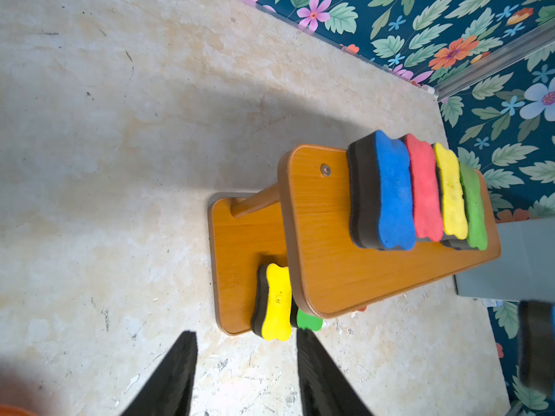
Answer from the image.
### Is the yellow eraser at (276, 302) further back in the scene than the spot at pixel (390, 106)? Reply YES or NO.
NO

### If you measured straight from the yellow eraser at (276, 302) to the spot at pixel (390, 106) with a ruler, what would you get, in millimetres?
around 485 millimeters

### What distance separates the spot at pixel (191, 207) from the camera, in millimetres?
around 243 millimeters

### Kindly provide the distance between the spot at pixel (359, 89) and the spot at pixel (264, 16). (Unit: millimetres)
around 224 millimeters

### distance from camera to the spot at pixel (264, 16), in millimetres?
around 367 millimeters

